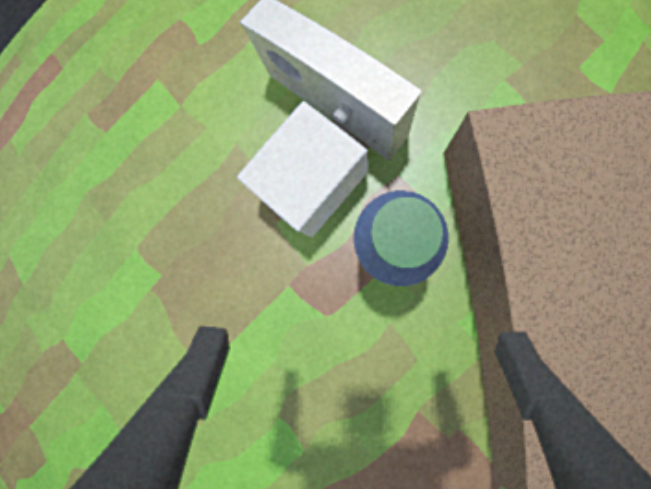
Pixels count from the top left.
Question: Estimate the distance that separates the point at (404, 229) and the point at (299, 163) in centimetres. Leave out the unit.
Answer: 9

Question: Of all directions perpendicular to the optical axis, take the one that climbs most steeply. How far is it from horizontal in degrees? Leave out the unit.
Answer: 7

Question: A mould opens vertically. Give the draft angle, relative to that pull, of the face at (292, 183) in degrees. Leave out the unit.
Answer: 90

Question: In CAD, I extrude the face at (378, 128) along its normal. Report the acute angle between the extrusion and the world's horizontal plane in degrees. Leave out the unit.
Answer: 0

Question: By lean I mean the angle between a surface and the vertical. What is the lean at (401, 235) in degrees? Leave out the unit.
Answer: 90

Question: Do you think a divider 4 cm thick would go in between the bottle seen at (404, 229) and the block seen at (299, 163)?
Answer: No.

